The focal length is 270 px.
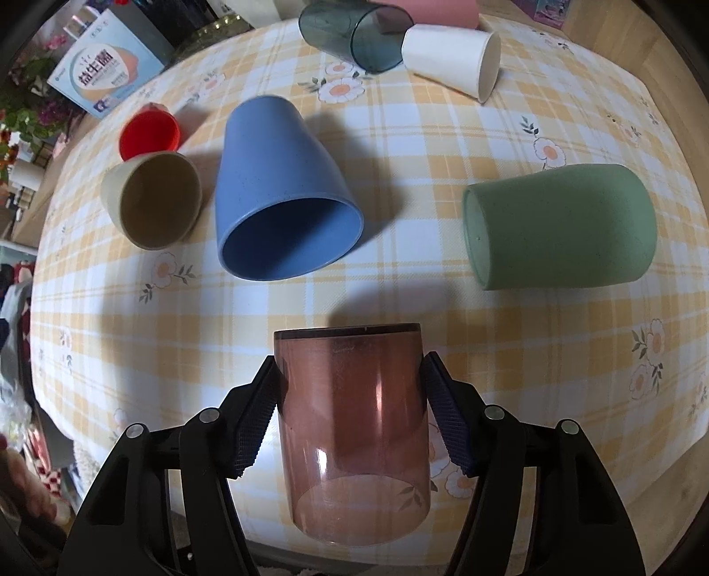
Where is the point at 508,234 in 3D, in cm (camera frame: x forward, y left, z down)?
(9.7, -6.5, -2.5)

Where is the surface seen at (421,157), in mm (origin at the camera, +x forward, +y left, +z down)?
(163, -48, -92)

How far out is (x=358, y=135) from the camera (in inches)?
6.81

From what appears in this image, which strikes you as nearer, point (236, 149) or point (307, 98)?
point (236, 149)

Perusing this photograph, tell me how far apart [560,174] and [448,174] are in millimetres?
78

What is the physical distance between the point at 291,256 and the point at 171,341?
118mm

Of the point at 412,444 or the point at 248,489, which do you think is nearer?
the point at 412,444

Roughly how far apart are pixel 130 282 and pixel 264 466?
195 mm

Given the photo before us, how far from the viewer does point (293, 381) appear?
96mm

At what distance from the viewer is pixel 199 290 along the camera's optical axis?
17.6 cm

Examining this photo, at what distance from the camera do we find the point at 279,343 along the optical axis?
0.340ft

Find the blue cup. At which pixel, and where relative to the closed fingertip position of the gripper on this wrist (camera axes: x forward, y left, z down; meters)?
[277,177], offset (-0.030, 0.030, -0.083)

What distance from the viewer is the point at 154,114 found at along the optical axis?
0.163 meters

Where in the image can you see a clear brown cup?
(354, 434)

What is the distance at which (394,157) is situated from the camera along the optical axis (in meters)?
0.166

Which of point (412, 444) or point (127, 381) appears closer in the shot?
point (412, 444)

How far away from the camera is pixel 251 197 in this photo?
3.83 inches

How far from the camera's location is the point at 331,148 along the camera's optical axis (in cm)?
17.5

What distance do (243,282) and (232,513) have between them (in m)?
0.145
